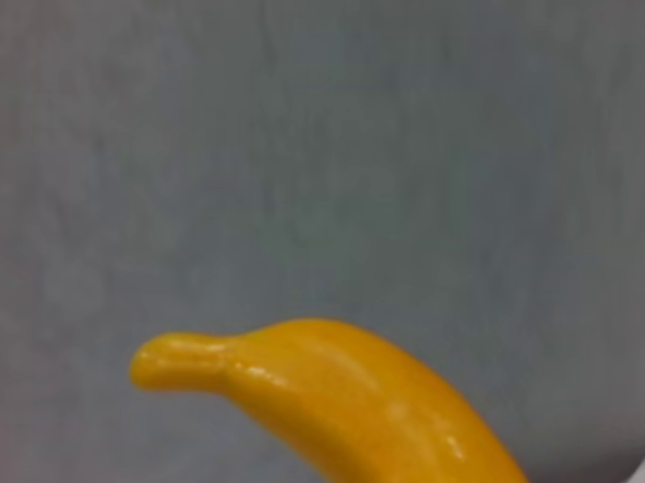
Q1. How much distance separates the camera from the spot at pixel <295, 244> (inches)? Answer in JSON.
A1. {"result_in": 22.3}

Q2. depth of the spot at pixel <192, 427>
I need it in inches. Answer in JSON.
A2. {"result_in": 22.6}

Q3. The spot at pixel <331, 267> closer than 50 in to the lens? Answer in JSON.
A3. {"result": true}

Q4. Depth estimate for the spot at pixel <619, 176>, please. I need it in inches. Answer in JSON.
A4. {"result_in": 24.3}

